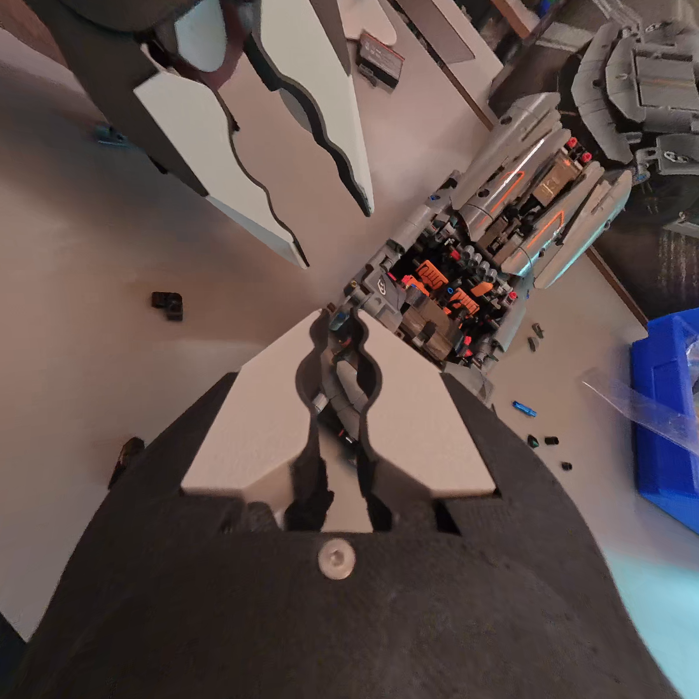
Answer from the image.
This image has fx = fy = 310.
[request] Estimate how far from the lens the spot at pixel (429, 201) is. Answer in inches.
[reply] It's 9.8in away.
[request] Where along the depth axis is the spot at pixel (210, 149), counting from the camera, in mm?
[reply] Estimated at 127mm.
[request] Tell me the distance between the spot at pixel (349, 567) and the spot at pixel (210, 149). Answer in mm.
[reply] Estimated: 152mm.
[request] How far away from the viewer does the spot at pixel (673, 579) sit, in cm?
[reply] Its depth is about 30.3cm.
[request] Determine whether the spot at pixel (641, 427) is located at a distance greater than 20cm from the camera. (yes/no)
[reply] yes
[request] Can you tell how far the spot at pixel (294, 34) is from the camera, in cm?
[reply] Approximately 12.0cm.
